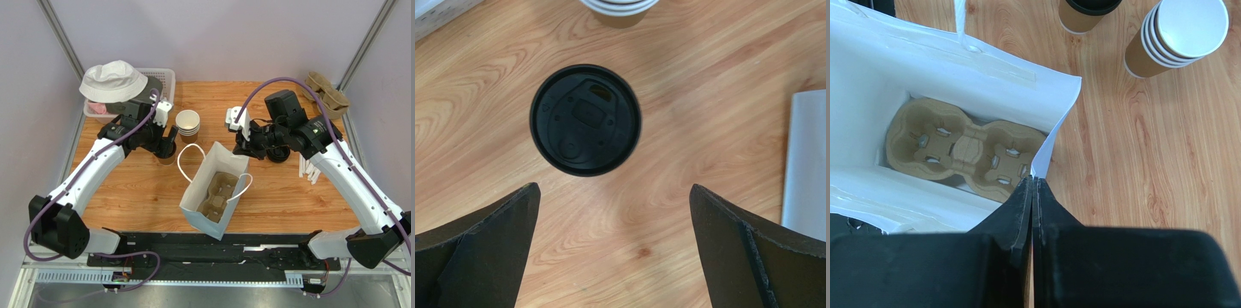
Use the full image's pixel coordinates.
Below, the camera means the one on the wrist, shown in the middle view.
Before the grasp: does the takeout coffee at (585, 119) fit within a 7 in grip aperture? (yes/no) Yes.
Depth to the takeout coffee at (585, 119), please. I need it in inches. Leave out the unit. 8.3
